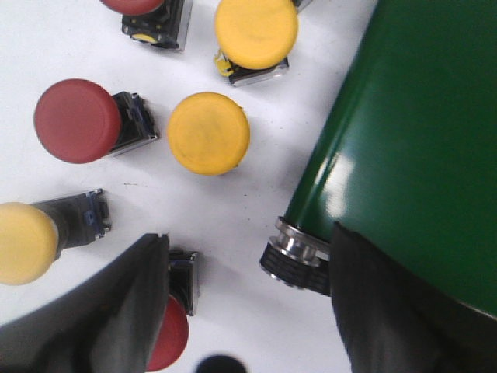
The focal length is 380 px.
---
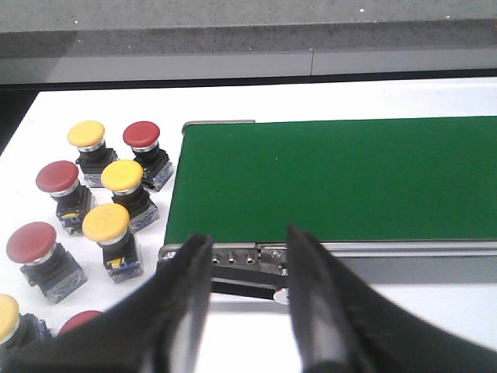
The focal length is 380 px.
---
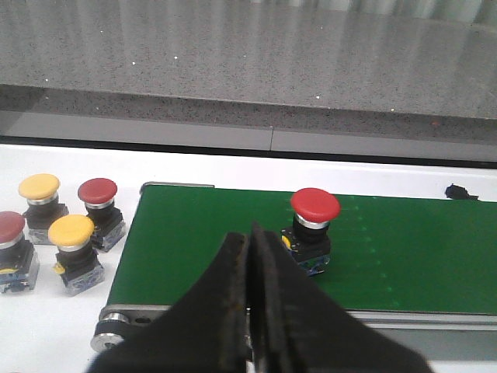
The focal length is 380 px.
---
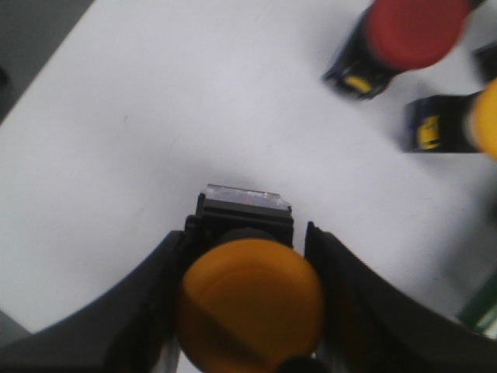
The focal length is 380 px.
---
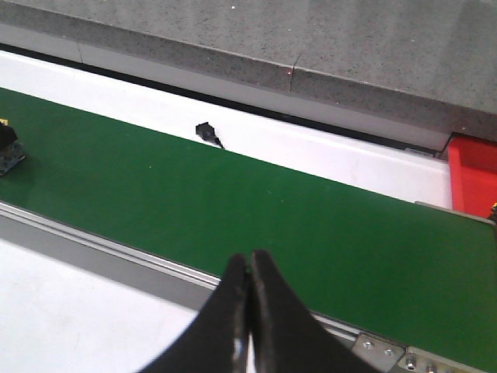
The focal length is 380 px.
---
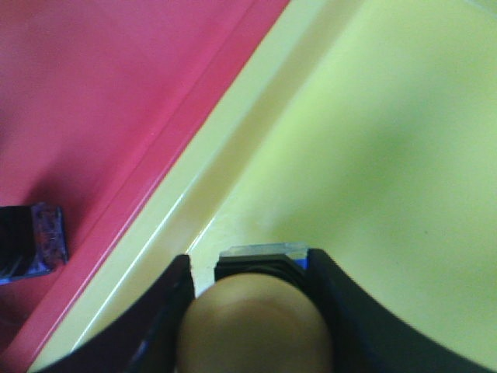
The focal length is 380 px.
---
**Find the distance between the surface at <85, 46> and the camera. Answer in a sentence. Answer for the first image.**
Measured from the camera, the surface at <85, 46> is 244 mm away.

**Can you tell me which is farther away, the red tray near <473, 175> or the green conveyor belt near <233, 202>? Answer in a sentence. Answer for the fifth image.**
Of the red tray near <473, 175> and the green conveyor belt near <233, 202>, the camera is farther from the red tray.

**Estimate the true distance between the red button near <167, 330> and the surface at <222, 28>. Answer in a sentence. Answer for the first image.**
The distance separating the red button near <167, 330> and the surface at <222, 28> is roughly 139 mm.

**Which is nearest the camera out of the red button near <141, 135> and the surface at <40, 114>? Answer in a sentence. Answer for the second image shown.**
The nearer to the camera, of the red button near <141, 135> and the surface at <40, 114>, is the red button near <141, 135>.

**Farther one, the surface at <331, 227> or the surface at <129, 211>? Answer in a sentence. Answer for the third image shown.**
When the surface at <331, 227> and the surface at <129, 211> are compared by camera distance, the farther is the surface at <129, 211>.

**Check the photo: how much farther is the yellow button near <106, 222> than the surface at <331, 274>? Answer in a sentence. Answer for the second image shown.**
How much farther the yellow button near <106, 222> is than the surface at <331, 274> from the camera: 234 mm.

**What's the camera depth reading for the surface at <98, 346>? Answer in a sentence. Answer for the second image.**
The surface at <98, 346> is at a depth of 62 mm.

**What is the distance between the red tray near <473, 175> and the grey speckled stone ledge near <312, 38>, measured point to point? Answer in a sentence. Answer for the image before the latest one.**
The 3D distance between the red tray near <473, 175> and the grey speckled stone ledge near <312, 38> comes to 297 mm.

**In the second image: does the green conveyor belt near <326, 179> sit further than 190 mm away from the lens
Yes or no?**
yes

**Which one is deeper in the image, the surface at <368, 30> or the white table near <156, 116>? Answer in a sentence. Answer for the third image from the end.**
Between the white table near <156, 116> and the surface at <368, 30>, the object deeper in the scene is the white table near <156, 116>.

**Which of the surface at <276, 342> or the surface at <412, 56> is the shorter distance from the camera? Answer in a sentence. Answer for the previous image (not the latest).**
The nearer to the camera, of the surface at <276, 342> and the surface at <412, 56>, is the surface at <276, 342>.

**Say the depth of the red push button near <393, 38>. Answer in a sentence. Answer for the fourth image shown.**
The depth at the red push button near <393, 38> is 146 mm.

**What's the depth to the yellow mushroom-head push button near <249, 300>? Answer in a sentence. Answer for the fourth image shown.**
The yellow mushroom-head push button near <249, 300> has a depth from the camera of 92 mm.

